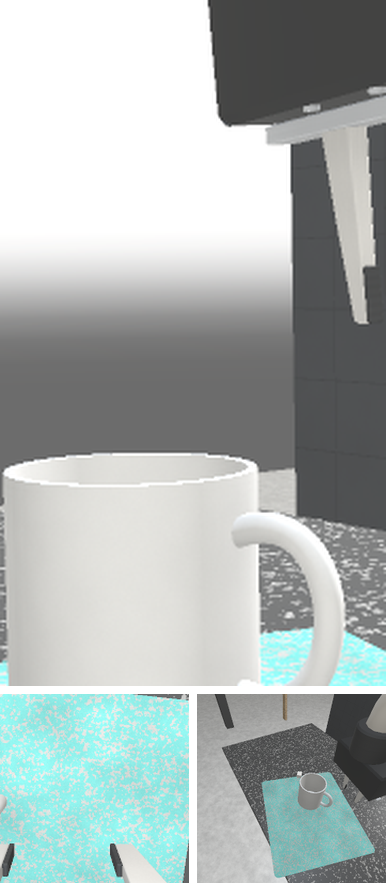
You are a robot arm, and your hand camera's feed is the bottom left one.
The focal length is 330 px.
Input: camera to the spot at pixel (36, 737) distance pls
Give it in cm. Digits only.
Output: 26.6
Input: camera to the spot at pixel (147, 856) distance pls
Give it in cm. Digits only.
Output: 29.8
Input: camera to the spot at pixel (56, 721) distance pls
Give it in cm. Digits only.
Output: 26.5
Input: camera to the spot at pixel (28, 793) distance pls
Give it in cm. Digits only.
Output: 27.4
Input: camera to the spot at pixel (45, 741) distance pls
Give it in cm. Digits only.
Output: 26.7
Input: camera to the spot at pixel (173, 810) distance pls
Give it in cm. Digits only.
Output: 29.3
